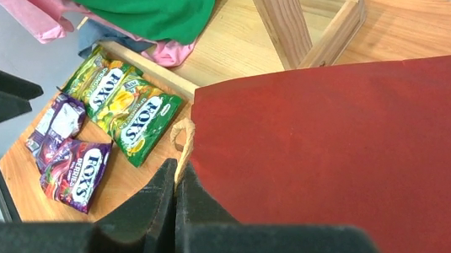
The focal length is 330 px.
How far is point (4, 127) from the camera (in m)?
0.831
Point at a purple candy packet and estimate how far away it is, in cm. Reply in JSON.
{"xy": [62, 120], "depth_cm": 68.4}
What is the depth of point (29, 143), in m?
0.738
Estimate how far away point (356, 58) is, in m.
0.459
